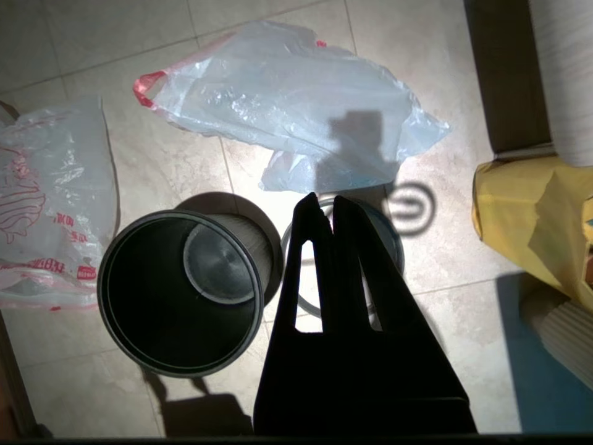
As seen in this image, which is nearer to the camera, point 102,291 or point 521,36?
point 102,291

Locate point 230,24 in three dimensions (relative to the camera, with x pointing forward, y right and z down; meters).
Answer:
(0.778, -0.130, -0.387)

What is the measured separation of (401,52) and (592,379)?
0.622 meters

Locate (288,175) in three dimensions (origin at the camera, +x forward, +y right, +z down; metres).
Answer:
(0.790, -0.017, -0.094)

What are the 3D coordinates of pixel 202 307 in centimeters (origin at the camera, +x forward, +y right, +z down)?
(82.7, -19.6, 17.6)

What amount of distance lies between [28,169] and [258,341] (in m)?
0.600

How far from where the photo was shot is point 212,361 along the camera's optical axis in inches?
23.87

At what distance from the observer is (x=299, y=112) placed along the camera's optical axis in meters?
0.595

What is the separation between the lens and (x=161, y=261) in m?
0.775

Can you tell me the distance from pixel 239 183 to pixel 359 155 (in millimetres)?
289

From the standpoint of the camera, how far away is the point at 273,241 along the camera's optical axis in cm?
84.5

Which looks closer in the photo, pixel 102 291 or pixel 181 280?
pixel 102 291

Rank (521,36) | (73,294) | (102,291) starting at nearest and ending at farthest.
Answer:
(102,291) → (521,36) → (73,294)

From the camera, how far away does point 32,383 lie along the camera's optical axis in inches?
37.25

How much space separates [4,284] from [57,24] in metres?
0.535

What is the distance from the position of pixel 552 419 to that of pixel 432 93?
710 mm

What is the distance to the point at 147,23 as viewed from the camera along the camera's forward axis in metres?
0.794

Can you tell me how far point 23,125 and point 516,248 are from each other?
38.22 inches

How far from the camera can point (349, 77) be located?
611mm

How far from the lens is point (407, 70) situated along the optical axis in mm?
754

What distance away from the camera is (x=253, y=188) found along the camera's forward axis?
2.729 ft

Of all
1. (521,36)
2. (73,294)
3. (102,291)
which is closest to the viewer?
(102,291)

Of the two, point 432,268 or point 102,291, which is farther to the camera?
point 432,268
